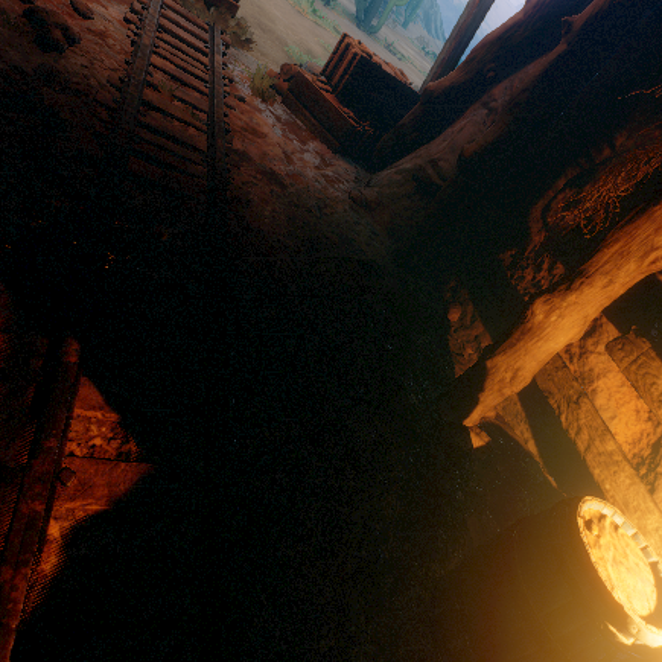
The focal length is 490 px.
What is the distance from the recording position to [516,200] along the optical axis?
4455 mm

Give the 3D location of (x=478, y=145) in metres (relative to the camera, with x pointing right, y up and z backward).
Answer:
(1.38, 1.72, -4.34)

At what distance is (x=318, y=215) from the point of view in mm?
4847

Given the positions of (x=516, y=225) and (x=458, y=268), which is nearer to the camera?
(x=516, y=225)

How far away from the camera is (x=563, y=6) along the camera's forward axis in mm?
4281

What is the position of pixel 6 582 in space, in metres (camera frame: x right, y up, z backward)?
(-1.00, -0.79, -1.67)

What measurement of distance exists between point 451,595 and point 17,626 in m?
1.73

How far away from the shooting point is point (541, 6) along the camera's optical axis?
439 cm

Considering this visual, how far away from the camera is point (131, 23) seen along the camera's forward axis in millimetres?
5326

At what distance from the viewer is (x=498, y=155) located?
14.0ft

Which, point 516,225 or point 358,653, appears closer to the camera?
point 358,653

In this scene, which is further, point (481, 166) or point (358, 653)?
point (481, 166)

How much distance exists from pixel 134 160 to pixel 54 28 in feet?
4.73

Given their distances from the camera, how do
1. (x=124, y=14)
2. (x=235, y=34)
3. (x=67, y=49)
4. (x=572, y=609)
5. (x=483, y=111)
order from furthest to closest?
(x=235, y=34)
(x=124, y=14)
(x=483, y=111)
(x=67, y=49)
(x=572, y=609)

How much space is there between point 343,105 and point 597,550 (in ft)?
19.1

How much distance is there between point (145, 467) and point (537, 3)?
5112 millimetres

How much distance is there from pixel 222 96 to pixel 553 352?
4091mm

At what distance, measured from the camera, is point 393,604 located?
2.36 metres

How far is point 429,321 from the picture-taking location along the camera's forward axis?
4705 millimetres

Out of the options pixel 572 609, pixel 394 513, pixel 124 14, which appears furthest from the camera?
pixel 124 14

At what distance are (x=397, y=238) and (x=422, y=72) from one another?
68.7 feet

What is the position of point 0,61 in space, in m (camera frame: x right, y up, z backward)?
(-2.24, 1.86, -3.65)

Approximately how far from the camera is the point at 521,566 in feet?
6.63
